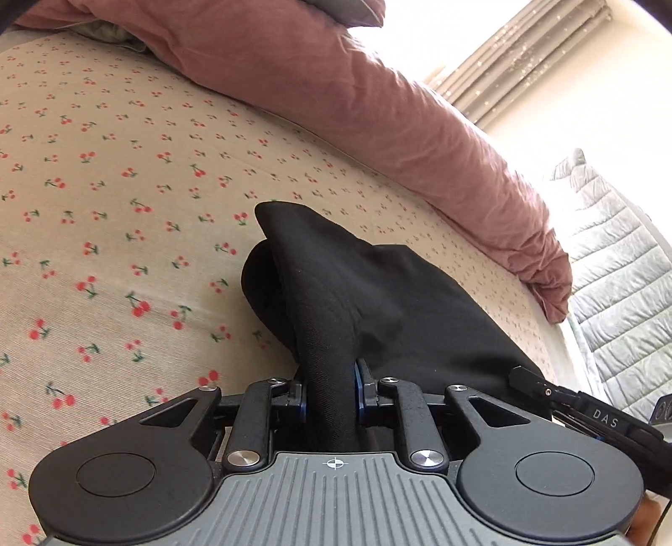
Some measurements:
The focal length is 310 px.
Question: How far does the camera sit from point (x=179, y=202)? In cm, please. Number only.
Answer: 21.9

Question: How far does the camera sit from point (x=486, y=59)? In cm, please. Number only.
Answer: 152.6

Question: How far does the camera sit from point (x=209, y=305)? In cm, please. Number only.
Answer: 19.2

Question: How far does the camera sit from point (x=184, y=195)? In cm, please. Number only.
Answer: 22.5

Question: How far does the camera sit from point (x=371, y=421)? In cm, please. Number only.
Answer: 9.6

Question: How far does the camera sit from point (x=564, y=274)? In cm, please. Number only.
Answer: 78.1

